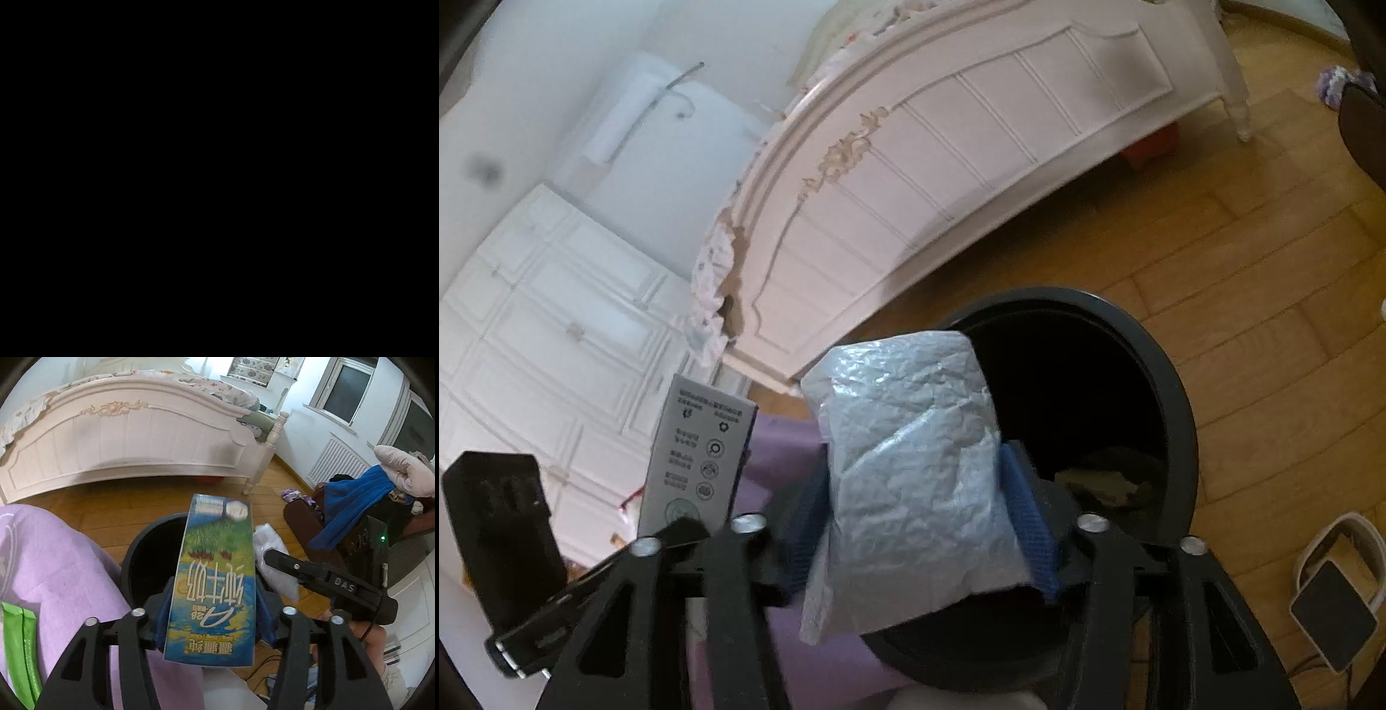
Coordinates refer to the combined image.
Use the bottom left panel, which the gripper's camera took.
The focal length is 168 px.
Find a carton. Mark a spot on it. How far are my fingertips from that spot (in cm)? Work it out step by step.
Where the fingertips would meet: pixel (213, 582), depth ~ 13.1 cm
Carton: pixel (214, 582), depth ~ 10.1 cm
Ahead = object depth - fingertip depth = 10.1 - 13.1 = -3.0 cm
Right of the fingertips ~ 0.1 cm
Down from the fingertips ~ -0.8 cm
Distance = sqrt(ahead**2 + right**2 + down**2) = sqrt((-3.0)**2 + 0.1**2 + (-0.8)**2) = 3.1 cm
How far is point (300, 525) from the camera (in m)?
1.06
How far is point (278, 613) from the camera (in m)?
0.08
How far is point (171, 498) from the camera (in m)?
1.02
